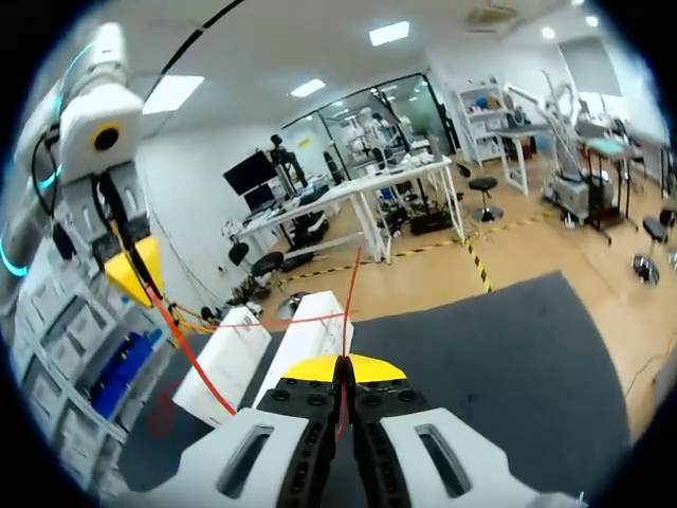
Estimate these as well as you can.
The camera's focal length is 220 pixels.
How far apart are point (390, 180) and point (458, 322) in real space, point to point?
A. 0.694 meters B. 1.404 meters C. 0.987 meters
B. 1.404 meters

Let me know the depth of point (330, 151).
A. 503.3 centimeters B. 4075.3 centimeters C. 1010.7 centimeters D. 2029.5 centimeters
A. 503.3 centimeters

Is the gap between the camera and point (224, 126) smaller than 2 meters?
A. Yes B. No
B. No

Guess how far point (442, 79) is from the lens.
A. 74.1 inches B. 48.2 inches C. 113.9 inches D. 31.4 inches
C. 113.9 inches

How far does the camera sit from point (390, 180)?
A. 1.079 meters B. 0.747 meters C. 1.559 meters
C. 1.559 meters

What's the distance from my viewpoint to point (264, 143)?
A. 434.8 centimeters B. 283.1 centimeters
A. 434.8 centimeters

